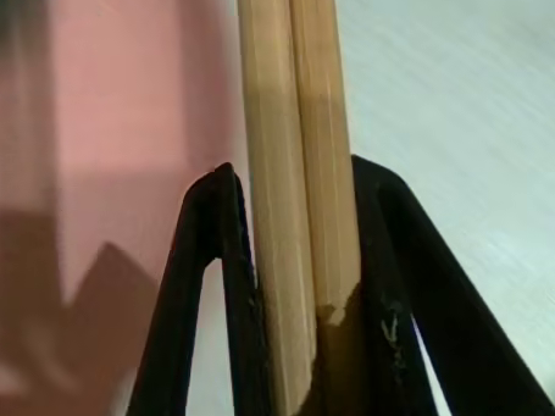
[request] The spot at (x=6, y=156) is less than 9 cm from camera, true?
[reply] no
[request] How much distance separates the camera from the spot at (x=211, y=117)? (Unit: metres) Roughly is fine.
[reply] ~0.20 m
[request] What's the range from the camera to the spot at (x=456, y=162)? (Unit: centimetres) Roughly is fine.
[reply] ~26 cm
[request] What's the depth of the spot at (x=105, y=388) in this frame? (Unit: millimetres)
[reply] ~171 mm
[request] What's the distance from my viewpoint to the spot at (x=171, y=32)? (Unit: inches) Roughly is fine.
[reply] ~8 in
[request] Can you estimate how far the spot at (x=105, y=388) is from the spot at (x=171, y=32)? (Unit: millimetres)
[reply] ~89 mm
